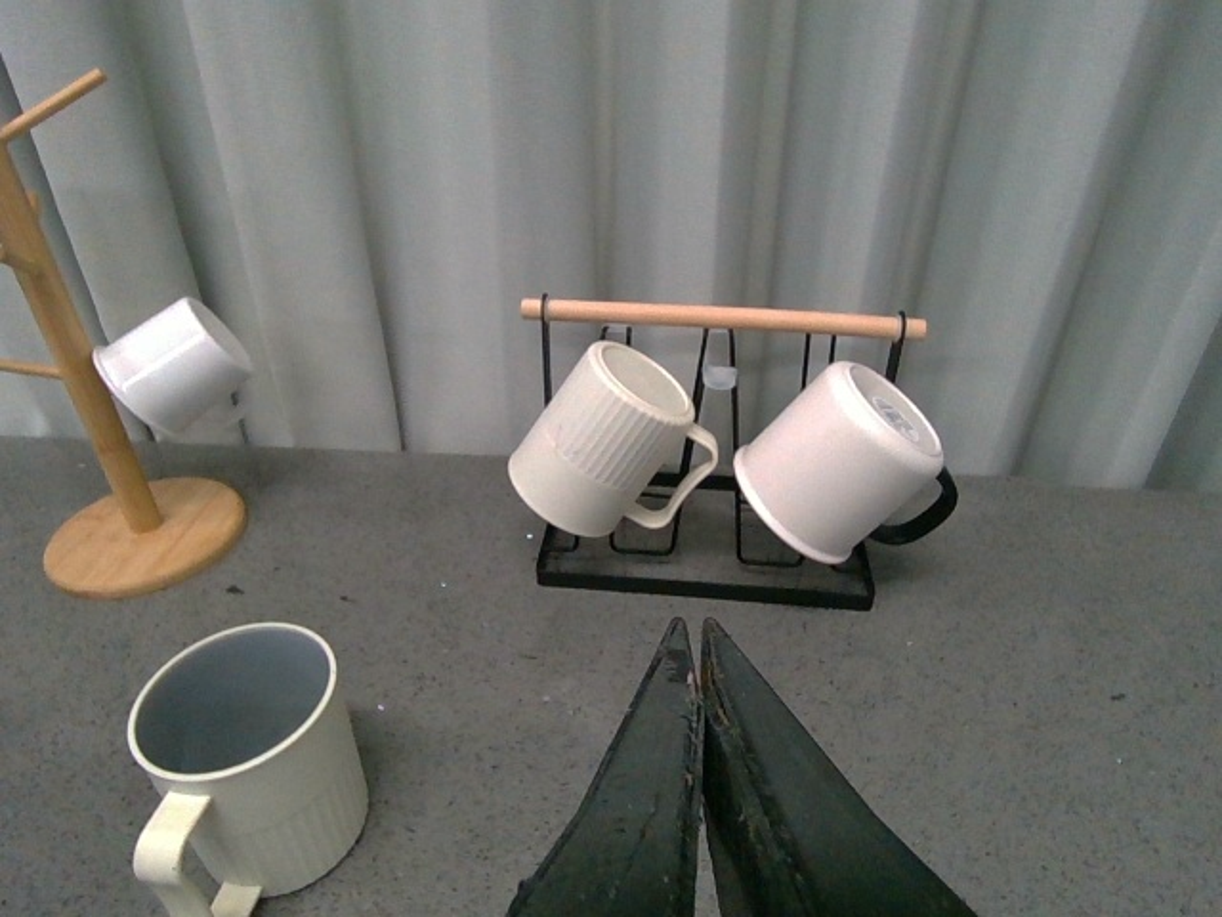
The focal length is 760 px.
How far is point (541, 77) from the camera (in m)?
0.497
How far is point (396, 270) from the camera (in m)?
0.592
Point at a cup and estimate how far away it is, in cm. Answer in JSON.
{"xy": [239, 730], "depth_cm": 35.3}
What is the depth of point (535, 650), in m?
0.468
